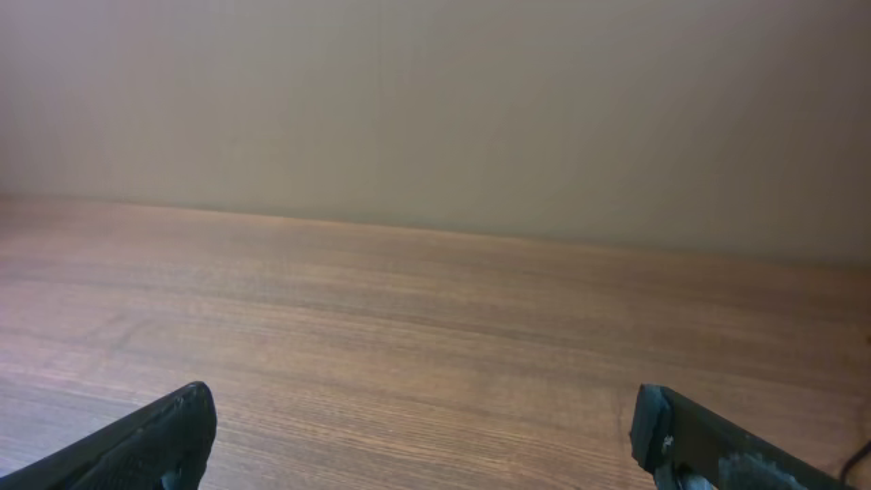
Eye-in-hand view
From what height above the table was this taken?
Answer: Around 260 mm.
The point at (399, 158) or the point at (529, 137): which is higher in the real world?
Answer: The point at (529, 137).
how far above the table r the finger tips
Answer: Around 188 mm.
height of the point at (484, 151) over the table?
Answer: Around 117 mm.
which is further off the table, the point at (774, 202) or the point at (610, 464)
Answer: The point at (774, 202).
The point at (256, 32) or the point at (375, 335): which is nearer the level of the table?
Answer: The point at (375, 335).
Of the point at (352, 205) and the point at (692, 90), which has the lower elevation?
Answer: The point at (352, 205).
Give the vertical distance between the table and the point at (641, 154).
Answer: Around 124 mm.
